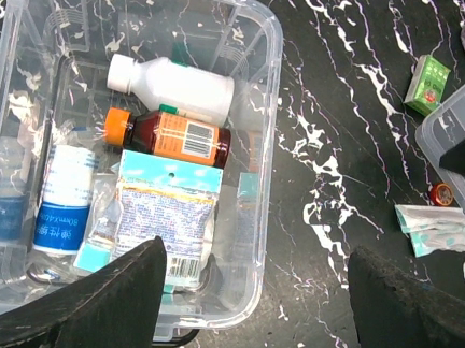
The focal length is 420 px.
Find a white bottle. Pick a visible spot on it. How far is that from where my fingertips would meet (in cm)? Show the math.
Where the fingertips would meet: pixel (253, 252), depth ≈ 14.9 cm
White bottle: pixel (192, 92), depth ≈ 34.3 cm
Ahead = object depth − fingertip depth = 34.3 − 14.9 = 19.4 cm
Right of the fingertips ≈ -5.3 cm
Down from the fingertips ≈ -10.5 cm
Distance = √(ahead² + right² + down²) = √(19.4² + (-5.3)² + (-10.5)²) = 22.7 cm
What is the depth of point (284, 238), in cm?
39.9
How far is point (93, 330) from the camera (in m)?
0.09
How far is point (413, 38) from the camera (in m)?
0.48
